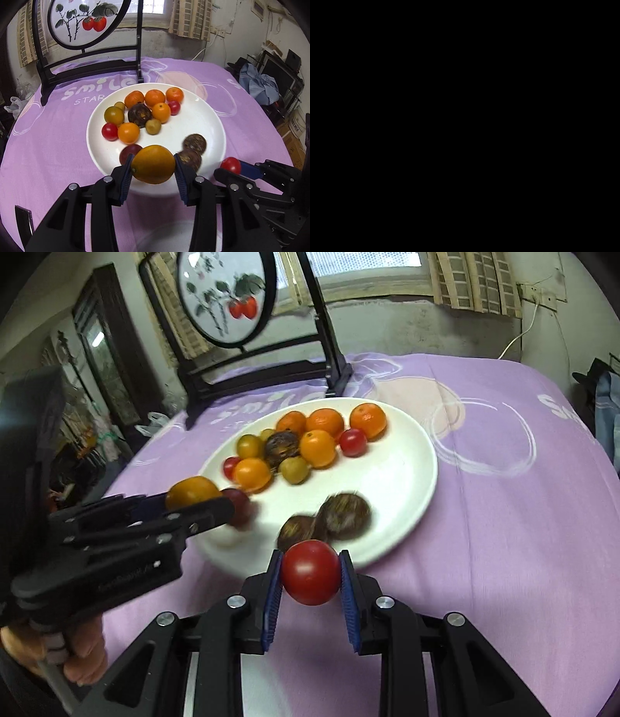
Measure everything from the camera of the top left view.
The dark wooden screen stand at (86, 70) appears at a camera distance of 0.309 metres.
Measured in 3D, the distance from the dark wooden screen stand at (86, 70) to the spot at pixel (207, 150) is 0.403 metres.
The depth of the small red cherry tomato at (174, 107) is 0.244 metres.
The distance between the lens and the yellow tomato at (153, 164) is 0.097 metres.
In camera coordinates, the white plate at (203, 124) has a depth of 0.242 metres.
Looking through the camera, the spot at pixel (183, 104) is about 0.281 metres away.
The small red cherry tomato at (174, 107) and the white plate at (203, 124) sit about 0.073 metres from each other.
Relative to the camera, the spot at pixel (170, 111) is deeper than the spot at pixel (183, 222) by 0.096 metres.
